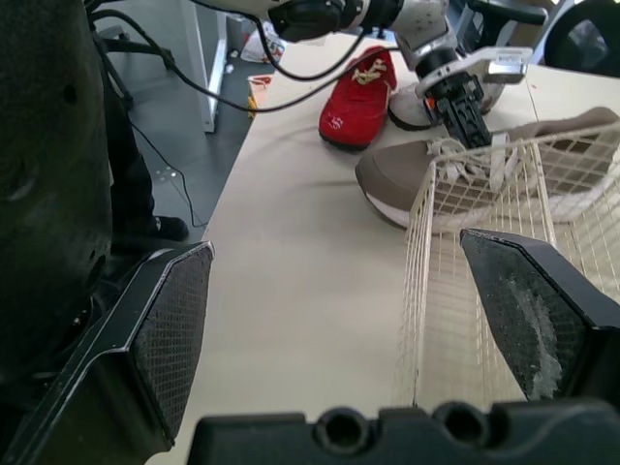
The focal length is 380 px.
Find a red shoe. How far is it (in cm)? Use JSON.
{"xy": [354, 113], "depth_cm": 44.3}
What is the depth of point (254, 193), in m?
0.415
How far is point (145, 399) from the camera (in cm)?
6.3
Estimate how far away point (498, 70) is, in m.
0.383
